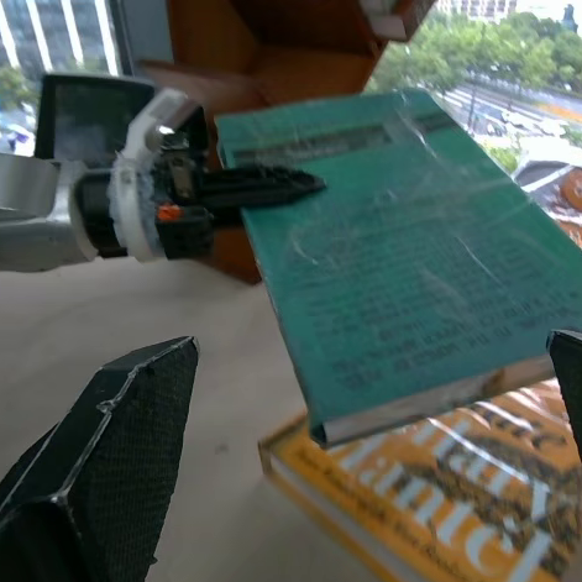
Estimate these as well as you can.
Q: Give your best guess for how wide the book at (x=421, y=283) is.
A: 0.149 m
